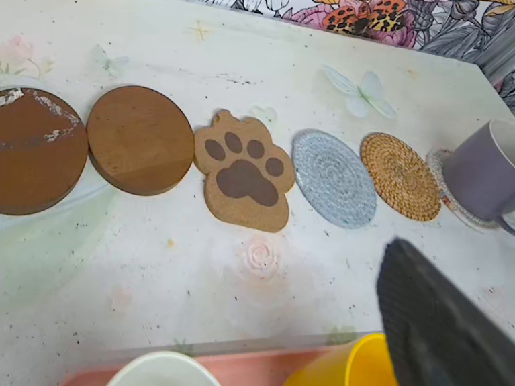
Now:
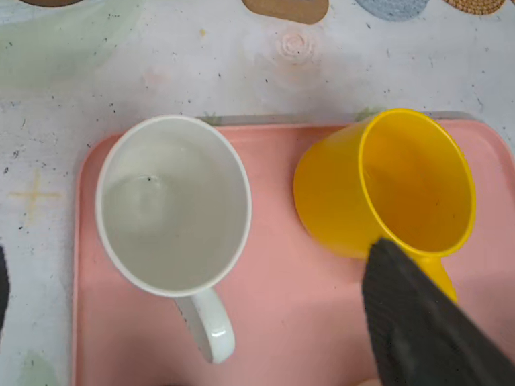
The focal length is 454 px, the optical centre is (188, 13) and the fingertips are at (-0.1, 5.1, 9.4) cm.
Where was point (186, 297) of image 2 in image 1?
out of view
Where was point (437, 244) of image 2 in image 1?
out of view
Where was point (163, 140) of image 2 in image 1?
[149, 385]
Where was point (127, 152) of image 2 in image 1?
out of view
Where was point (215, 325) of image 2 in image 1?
out of view
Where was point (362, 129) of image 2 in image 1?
[345, 360]
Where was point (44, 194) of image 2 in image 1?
out of view
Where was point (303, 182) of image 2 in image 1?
out of view
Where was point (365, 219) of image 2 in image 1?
out of view
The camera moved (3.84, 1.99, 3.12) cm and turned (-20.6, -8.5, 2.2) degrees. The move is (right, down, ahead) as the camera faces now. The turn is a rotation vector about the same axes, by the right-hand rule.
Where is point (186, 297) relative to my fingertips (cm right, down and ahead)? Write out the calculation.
In image 1: out of view, so can't triangulate
Depth by eye: about 21.4 cm
Right of the camera: about -0.1 cm
Down from the camera: about 12.6 cm
Offset = (right, down, depth) - fingertips = (-0.1, 12.6, 21.4) - (-0.1, 5.1, 9.4) = (0.0, 7.5, 12.0) cm
Between the fingers? no
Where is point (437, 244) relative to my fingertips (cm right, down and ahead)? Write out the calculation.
In image 1: out of view, so can't triangulate
Depth by eye: about 27.5 cm
Right of the camera: about 15.2 cm
Down from the camera: about 13.1 cm
Offset = (right, down, depth) - fingertips = (15.2, 13.1, 27.5) - (-0.1, 5.1, 9.4) = (15.3, 8.0, 18.1) cm
Between the fingers? no
